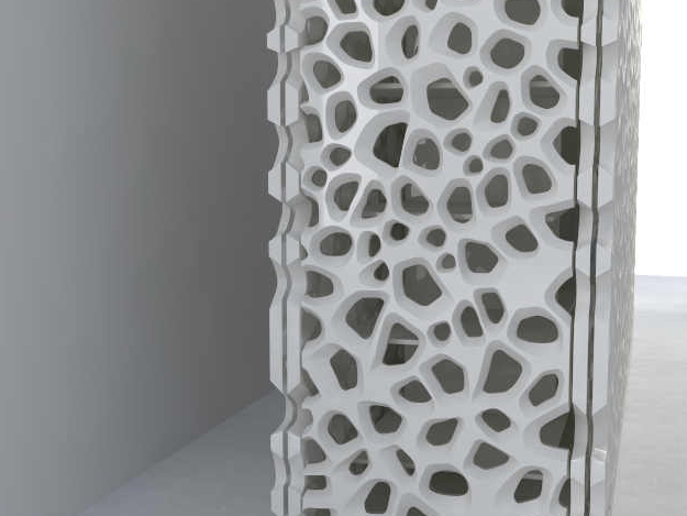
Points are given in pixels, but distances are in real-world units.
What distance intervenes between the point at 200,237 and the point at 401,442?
2216 mm

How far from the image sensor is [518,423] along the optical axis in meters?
3.46

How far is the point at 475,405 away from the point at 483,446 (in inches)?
20.5

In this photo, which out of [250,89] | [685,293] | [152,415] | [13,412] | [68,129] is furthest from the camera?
[685,293]

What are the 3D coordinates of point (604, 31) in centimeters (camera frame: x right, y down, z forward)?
(88, -76, 323)

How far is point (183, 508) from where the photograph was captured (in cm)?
441

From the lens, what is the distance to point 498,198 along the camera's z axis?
4332 millimetres

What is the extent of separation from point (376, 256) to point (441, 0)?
94 cm

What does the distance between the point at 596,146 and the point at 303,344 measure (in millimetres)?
1320

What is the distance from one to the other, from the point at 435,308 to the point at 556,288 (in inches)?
17.4

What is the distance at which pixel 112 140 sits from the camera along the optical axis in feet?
14.9

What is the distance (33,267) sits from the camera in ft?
13.1

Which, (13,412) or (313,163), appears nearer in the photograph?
(313,163)

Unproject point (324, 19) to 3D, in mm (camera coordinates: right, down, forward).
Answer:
(-67, -873, 3568)

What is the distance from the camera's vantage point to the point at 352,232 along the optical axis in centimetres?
358

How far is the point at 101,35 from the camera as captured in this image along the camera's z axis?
14.5ft

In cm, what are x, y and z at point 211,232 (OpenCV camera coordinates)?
(-74, -14, 554)

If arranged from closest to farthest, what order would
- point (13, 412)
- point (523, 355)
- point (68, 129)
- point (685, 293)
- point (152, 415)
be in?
point (523, 355)
point (13, 412)
point (68, 129)
point (152, 415)
point (685, 293)

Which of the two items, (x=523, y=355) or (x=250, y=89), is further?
(x=250, y=89)

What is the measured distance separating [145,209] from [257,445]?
144 cm

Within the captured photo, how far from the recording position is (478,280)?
11.4ft

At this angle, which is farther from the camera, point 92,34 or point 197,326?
point 197,326

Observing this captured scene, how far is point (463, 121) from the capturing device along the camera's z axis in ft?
11.2
